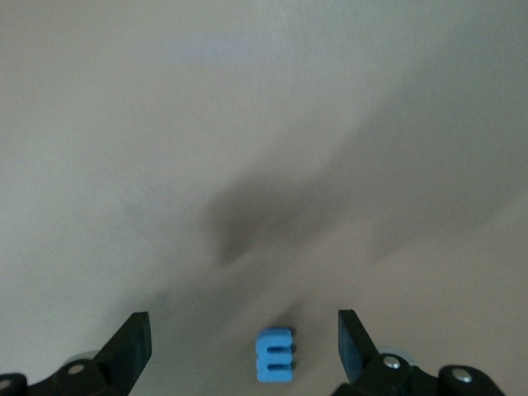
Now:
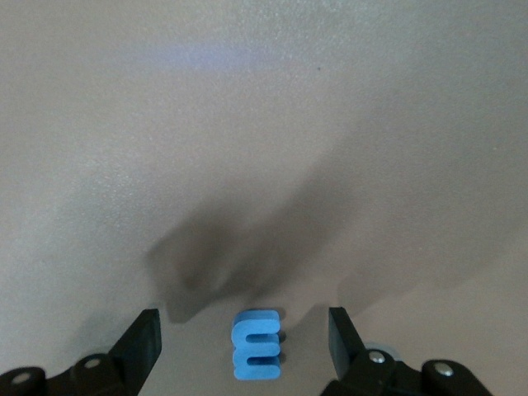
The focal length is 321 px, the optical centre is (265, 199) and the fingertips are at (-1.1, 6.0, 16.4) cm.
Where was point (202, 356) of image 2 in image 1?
[232, 363]
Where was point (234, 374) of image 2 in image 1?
[257, 378]
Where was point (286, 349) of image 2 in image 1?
[298, 357]
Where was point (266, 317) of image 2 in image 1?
[282, 334]
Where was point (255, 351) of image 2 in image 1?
[273, 359]
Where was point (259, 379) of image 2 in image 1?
[276, 381]
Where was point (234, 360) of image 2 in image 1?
[257, 366]
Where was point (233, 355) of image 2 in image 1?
[256, 363]
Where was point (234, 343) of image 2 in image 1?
[257, 353]
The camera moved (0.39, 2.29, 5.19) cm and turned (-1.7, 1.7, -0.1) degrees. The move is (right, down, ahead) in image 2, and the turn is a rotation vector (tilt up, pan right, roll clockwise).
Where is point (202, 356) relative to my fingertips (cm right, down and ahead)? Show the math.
Match in image 1: (232, 363)
Lens distortion: small
Corrected for the turn = (232, 363) rotated by (1.7, -1.7, 0.1) degrees = (223, 352)
Shift in x = 223 - 202 = 21 px
Pixels from centre = 223 - 265 = -42 px
Depth = (focal length * move right - pixels from centre * move ahead) / shift = (321 * 0.39 - (-42) * 5.19) / 21 = (125.19 - (-217.98)) / 21 = 343.17 / 21 = 16.3 cm
Right of the camera ~ -3.3 cm
Down from the camera ~ 8.1 cm
Offset = (right, down, depth) - fingertips = (-3.3, 8.1, 16.3) - (-1.1, 6.0, 16.4) = (-2.2, 2.1, -0.1) cm
If I closed now, would that point be between the fingertips? no
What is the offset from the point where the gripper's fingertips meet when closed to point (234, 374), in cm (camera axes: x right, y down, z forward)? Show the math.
Match in image 1: (257, 378)
Lens distortion: small
Corrected for the turn = (257, 378) rotated by (1.7, -1.7, 0.1) degrees = (247, 366)
Shift in x = 247 - 234 = 13 px
Pixels from centre = 247 - 265 = -18 px
Depth = (focal length * move right - pixels from centre * move ahead) / shift = (321 * 0.39 - (-18) * 5.19) / 13 = (125.19 - (-93.42)) / 13 = 218.61 / 13 = 16.8 cm
Right of the camera ~ -1.7 cm
Down from the camera ~ 9.3 cm
Offset = (right, down, depth) - fingertips = (-1.7, 9.3, 16.8) - (-1.1, 6.0, 16.4) = (-0.6, 3.3, 0.4) cm
If I closed now, would that point be between the fingertips? no
